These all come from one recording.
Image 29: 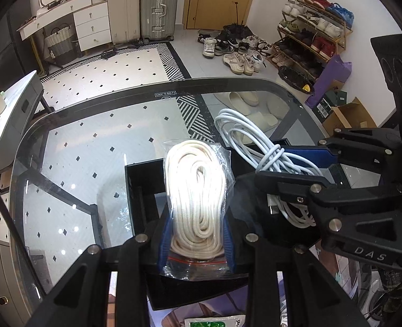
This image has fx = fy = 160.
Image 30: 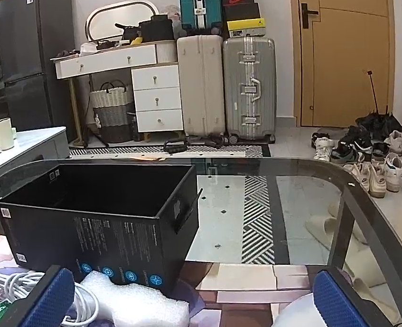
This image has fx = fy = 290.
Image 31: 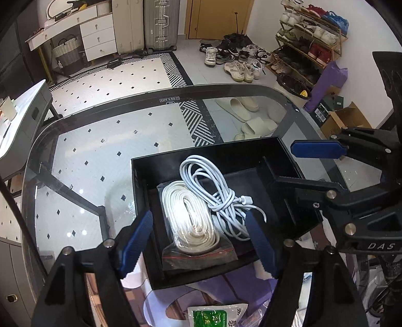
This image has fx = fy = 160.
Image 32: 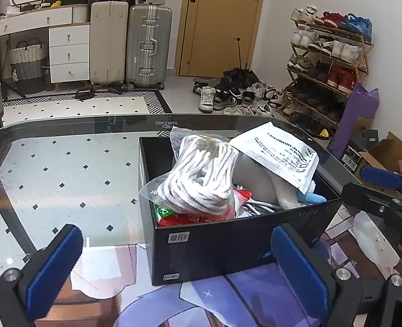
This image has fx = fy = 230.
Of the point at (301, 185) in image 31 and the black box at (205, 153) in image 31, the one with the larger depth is the black box at (205, 153) in image 31.
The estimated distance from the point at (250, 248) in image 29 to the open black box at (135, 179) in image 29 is twelve centimetres.
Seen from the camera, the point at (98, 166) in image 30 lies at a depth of thirty-three centimetres.
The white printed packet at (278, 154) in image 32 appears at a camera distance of twenty-one centimetres.
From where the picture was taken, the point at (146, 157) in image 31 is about fifteen centimetres away.
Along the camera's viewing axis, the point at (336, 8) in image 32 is one hundred thirty centimetres out.
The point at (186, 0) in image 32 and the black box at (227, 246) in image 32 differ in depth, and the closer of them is the black box at (227, 246) in image 32.
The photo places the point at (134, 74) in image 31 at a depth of one hundred nine centimetres.
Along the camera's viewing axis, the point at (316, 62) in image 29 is one hundred three centimetres out.
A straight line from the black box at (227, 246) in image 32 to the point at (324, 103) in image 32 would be one hundred seventy-one centimetres long.
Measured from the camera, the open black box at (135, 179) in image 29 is fifteen centimetres away.
